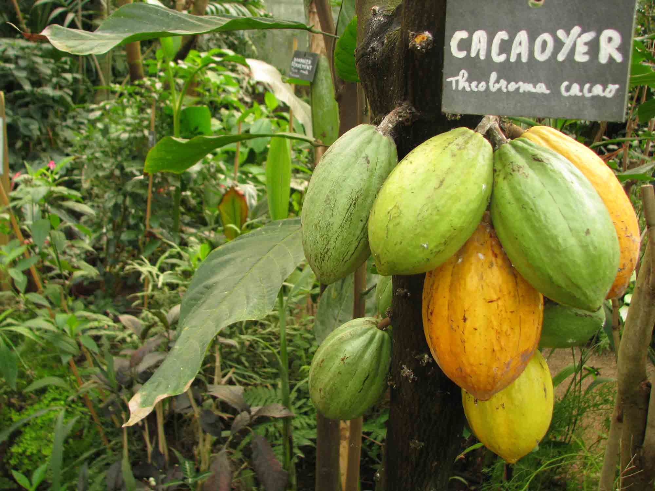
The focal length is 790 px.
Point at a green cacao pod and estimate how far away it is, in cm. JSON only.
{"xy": [553, 224], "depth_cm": 67.4}
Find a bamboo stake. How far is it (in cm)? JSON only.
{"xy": [149, 207], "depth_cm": 256.1}
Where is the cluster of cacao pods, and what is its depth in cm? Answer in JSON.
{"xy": [471, 263], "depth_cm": 71.5}
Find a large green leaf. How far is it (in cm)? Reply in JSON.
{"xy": [222, 302], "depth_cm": 95.6}
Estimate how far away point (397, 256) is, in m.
0.69
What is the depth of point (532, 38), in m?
0.69
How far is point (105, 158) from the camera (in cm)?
269.3
